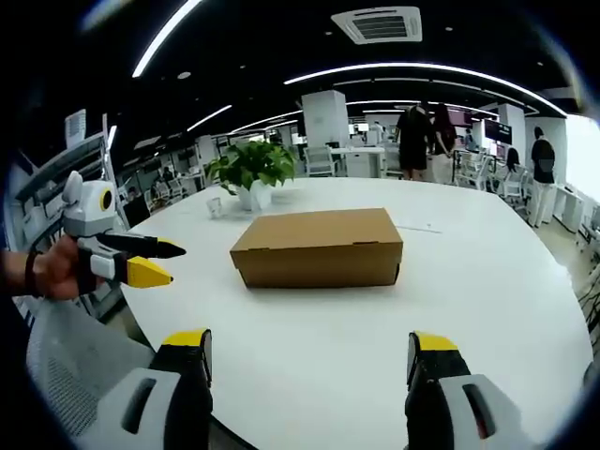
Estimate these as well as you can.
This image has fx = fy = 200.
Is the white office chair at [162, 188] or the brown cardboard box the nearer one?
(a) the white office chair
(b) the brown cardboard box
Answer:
b
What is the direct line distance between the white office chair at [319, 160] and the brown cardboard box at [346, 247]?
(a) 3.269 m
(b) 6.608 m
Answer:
a
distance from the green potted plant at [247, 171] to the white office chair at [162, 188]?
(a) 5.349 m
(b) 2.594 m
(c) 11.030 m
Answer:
a
